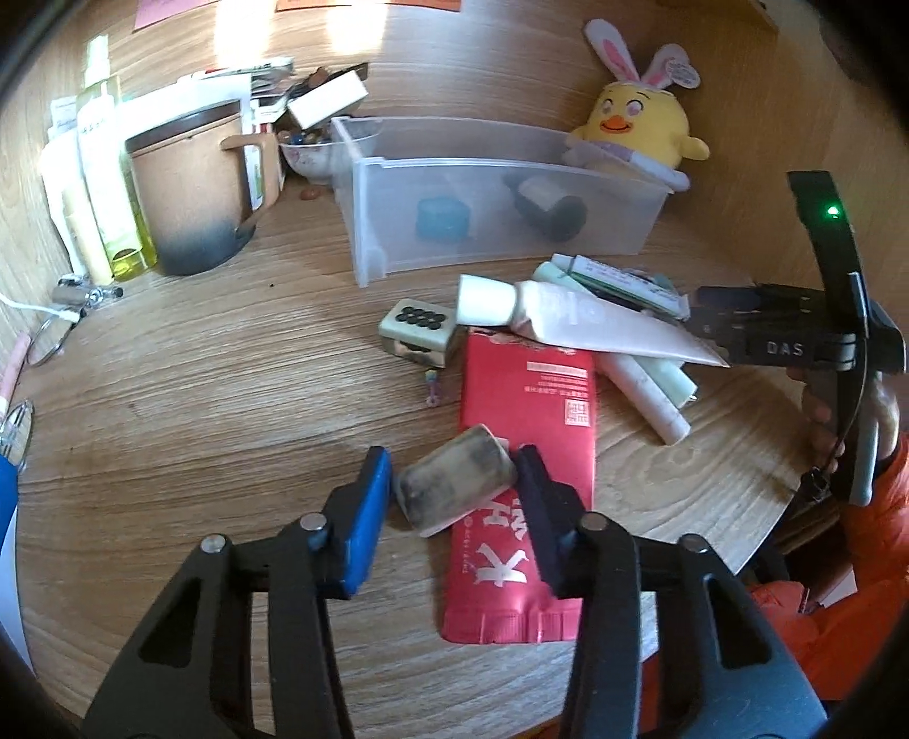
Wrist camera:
(1) If the brown mug at (192, 199) stays put and the red packet at (523, 409) is nudged so they touch, which way is the red packet at (523, 409) nudged, left or right, as the camera sees it?
Solution: Left
(2) Trimming the picture strip by strip from its bottom, does the red packet at (523, 409) survive longer than the brown mug at (192, 199)?
Solution: No
(3) After swapping the grubby beige eraser at (454, 485) with the brown mug at (192, 199), is the brown mug at (192, 199) on the left or right side of the grubby beige eraser at (454, 485), as seen by the camera?
Solution: Right
